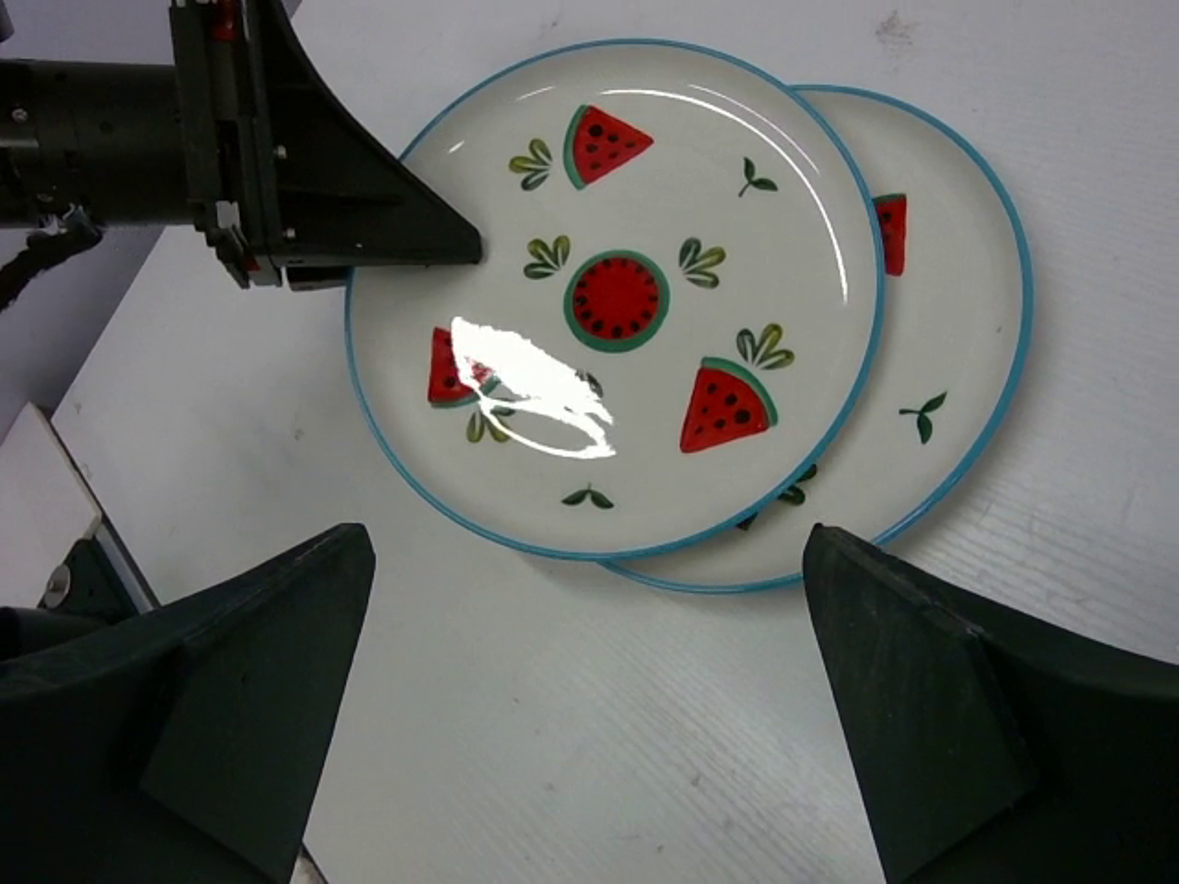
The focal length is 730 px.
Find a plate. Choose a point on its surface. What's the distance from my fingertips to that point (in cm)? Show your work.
Where the fingertips would meet: pixel (583, 540), depth ~ 14.9 cm
Plate: pixel (608, 391), depth ~ 27.3 cm
Ahead = object depth - fingertip depth = 27.3 - 14.9 = 12.4 cm
Right of the fingertips ~ 1.0 cm
Down from the fingertips ~ -3.9 cm
Distance = sqrt(ahead**2 + right**2 + down**2) = sqrt(12.4**2 + 1.0**2 + (-3.9)**2) = 13.0 cm
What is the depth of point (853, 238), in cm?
25.9
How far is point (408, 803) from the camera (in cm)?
30.3
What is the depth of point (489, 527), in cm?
26.5
